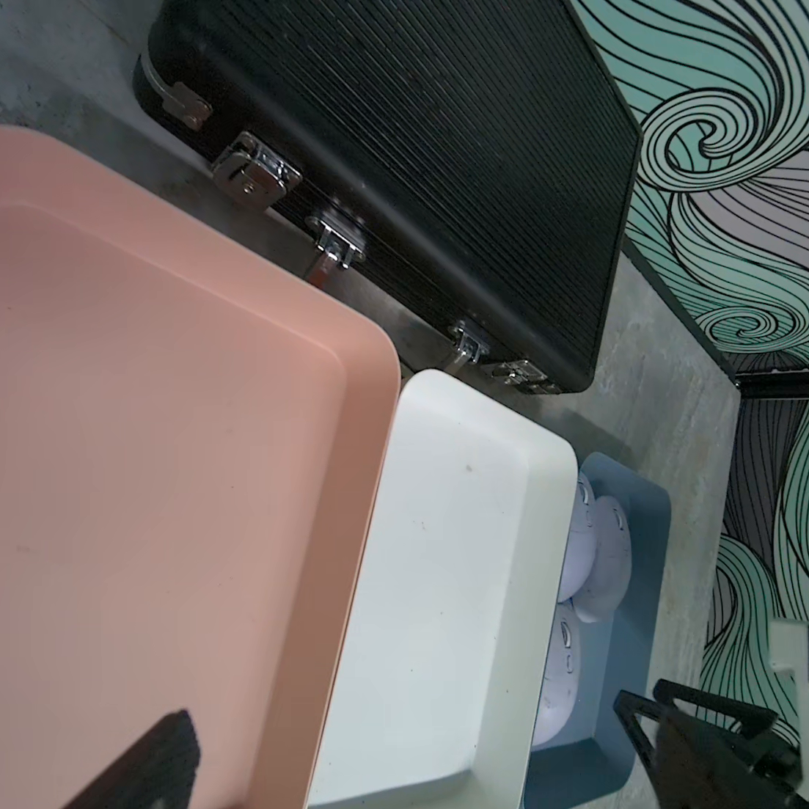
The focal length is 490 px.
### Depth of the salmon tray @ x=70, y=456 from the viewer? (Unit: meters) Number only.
0.205

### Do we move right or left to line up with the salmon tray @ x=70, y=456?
left

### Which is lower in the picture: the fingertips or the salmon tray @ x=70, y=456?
the fingertips

